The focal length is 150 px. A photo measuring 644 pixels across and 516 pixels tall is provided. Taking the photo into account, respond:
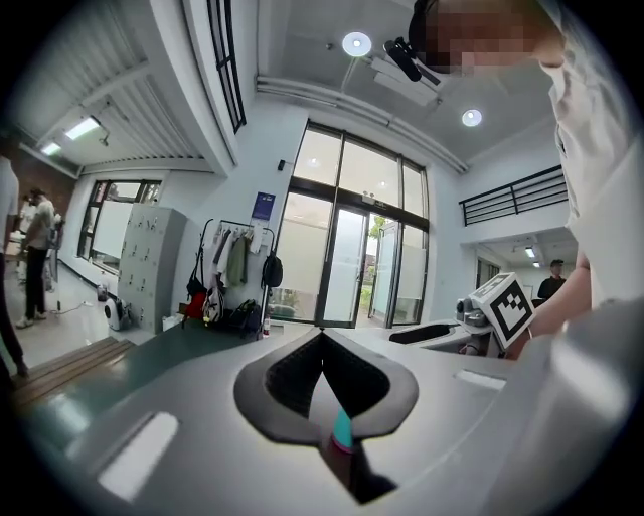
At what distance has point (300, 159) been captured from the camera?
2709 millimetres

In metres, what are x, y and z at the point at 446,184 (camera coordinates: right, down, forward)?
(3.466, -1.965, 3.321)

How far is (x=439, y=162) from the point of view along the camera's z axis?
130.23 inches

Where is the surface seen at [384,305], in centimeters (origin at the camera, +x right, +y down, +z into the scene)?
(136.3, 108.2, 305.7)

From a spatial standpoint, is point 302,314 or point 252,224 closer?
point 252,224

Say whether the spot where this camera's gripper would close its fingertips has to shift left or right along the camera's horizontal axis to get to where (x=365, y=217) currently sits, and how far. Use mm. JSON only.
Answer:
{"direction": "right", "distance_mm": 881}

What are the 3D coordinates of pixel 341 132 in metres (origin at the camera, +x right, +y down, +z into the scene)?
(0.470, -2.872, 2.982)

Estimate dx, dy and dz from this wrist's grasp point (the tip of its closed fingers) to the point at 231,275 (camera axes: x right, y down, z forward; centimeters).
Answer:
(-105.5, 18.1, 152.2)

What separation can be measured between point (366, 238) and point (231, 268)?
2.361m

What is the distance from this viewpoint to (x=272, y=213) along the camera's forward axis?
7.319 ft

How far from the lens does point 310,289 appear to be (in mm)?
2623

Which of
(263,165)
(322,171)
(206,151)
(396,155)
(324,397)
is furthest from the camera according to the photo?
(396,155)

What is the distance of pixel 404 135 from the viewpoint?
2.844 m

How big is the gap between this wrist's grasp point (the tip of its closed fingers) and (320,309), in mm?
2653

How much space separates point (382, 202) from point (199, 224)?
3.371 metres

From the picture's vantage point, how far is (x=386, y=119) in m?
2.573

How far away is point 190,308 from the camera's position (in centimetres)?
157.2

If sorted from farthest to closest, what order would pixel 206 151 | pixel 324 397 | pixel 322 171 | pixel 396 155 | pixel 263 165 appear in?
pixel 396 155
pixel 322 171
pixel 263 165
pixel 206 151
pixel 324 397

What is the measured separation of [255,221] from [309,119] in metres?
2.733

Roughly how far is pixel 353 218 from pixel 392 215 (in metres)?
0.919

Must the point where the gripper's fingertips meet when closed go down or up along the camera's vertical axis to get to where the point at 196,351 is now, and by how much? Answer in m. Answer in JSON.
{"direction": "down", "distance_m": 0.871}

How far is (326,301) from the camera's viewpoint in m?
2.655

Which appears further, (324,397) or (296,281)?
(296,281)

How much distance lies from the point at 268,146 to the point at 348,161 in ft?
5.471

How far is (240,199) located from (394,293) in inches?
130.21

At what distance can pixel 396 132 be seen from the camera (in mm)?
2821
